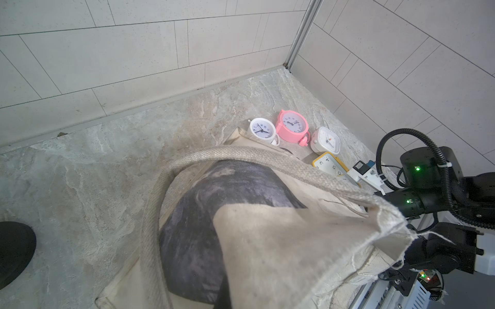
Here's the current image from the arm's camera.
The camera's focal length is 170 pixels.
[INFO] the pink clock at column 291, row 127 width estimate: 10.7 cm
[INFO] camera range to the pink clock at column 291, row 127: 58.6 cm
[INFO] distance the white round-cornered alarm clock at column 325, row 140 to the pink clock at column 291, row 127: 12.3 cm
